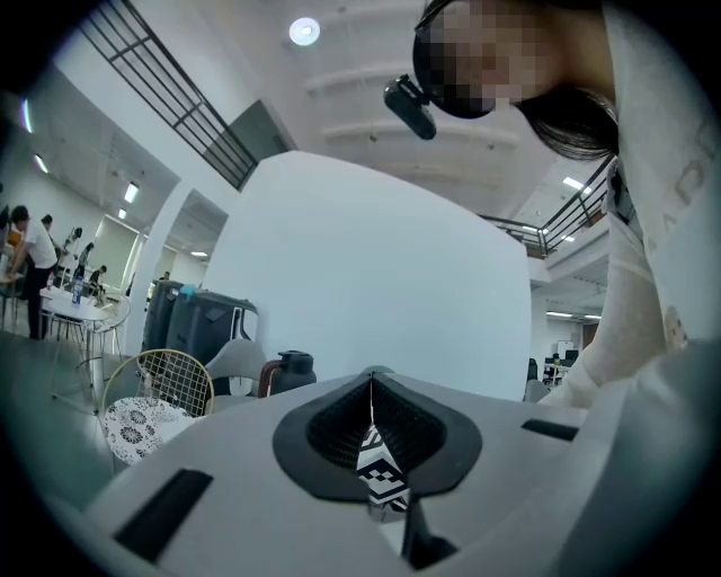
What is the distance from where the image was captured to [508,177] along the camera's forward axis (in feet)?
11.173

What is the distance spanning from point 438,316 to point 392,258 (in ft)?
2.051

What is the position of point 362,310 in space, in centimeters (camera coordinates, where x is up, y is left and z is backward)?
(-17.8, 2.2, -138.8)

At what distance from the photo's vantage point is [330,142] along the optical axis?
3.804 metres

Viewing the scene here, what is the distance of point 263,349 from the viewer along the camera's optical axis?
1.398m

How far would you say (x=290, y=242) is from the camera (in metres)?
1.677

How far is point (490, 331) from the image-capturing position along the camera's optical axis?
3.953ft

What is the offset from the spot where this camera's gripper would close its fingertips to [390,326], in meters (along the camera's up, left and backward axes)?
(-0.245, -0.195, -1.218)

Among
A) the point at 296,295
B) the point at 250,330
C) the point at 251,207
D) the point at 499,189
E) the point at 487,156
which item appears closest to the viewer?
the point at 250,330

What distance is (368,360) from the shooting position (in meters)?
1.278

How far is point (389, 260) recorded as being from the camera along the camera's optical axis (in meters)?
1.473

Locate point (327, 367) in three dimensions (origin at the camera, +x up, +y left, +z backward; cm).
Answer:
(-64.5, 30.6, -129.6)

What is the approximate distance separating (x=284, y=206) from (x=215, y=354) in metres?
1.735

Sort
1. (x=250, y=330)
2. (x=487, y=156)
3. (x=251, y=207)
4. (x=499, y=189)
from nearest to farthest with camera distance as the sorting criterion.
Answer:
(x=250, y=330), (x=251, y=207), (x=487, y=156), (x=499, y=189)

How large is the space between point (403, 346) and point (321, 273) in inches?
37.50

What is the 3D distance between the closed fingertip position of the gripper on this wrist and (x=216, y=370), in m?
1.233

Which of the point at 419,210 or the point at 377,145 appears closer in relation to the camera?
the point at 419,210

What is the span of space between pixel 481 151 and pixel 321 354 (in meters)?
5.523

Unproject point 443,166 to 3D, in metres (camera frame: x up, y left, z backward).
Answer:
(3.406, -2.171, -3.871)

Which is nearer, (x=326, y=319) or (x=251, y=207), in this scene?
(x=326, y=319)

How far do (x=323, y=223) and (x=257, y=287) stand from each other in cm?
96.1

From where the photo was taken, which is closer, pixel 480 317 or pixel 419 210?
pixel 480 317

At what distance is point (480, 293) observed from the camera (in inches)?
50.99

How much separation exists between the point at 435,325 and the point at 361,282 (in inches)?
27.90

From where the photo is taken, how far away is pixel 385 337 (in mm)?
1308

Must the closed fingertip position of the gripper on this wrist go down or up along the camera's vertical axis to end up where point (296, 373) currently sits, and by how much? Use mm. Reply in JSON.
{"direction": "down", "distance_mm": 186}

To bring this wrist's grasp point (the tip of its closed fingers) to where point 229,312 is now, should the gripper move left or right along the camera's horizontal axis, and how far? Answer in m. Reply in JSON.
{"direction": "left", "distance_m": 0.985}
